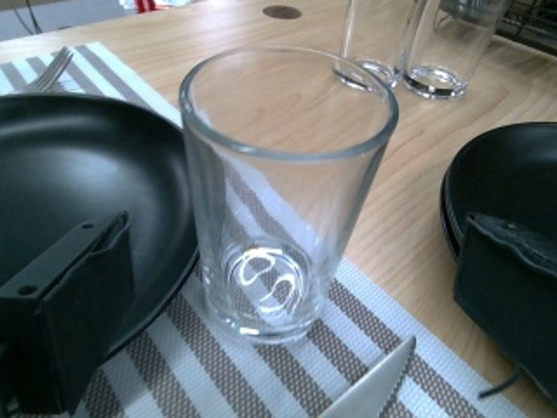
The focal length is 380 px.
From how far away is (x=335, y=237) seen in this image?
0.122 m

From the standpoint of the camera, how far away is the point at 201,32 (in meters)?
0.408

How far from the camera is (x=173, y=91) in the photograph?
31.6 centimetres

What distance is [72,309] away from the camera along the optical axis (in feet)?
0.214

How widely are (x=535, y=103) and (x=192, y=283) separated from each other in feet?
1.151

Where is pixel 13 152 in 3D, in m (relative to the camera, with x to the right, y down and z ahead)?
(-0.168, -0.036, 0.230)

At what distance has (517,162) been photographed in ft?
0.805

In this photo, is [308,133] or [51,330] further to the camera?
[308,133]

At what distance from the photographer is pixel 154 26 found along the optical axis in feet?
1.347

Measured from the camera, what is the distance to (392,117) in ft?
0.342

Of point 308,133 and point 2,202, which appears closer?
point 308,133

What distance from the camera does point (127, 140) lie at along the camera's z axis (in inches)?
9.49

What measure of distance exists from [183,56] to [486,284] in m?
0.354

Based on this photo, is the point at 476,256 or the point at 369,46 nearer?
the point at 476,256

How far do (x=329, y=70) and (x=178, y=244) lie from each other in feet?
0.353

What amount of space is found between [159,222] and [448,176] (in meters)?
0.158

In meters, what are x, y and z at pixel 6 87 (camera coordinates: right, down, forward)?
(-0.226, -0.100, 0.300)
